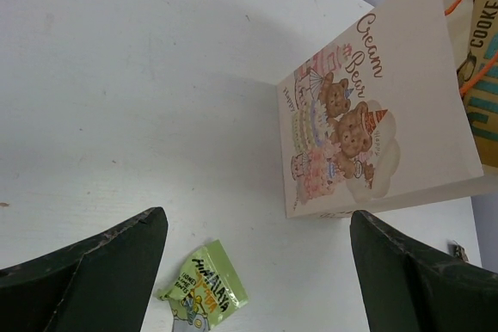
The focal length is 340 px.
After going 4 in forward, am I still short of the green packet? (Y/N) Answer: N
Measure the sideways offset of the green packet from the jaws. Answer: From here, 2.6 in left.
